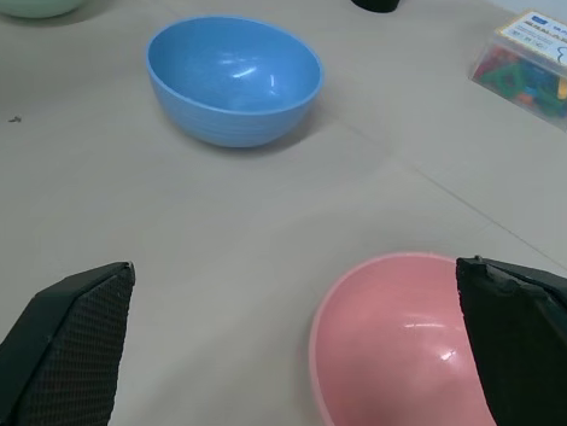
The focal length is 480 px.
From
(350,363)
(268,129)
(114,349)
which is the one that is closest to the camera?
(114,349)

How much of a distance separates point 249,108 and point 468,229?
0.650 feet

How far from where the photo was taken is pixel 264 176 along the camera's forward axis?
35.5cm

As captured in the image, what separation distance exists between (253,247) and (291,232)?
0.031 metres

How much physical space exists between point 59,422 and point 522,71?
52.7 cm

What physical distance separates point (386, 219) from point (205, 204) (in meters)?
0.133

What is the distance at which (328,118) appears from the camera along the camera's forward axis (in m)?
0.417

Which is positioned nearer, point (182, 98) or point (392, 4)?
point (182, 98)

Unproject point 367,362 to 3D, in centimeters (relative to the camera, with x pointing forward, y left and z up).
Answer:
(26.5, -4.6, -8.3)

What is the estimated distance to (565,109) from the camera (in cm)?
47.6

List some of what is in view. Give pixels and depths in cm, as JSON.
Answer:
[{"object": "pink bowl", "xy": [419, 371], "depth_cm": 26.9}]

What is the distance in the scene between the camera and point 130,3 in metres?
0.480

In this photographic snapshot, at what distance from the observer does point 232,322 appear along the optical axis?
0.890 feet

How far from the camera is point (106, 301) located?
3.32 inches

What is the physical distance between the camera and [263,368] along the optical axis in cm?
25.7

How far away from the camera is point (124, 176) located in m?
0.327

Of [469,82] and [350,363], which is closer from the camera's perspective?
[350,363]

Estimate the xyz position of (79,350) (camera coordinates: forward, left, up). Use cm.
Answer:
(7.1, 3.1, -2.1)
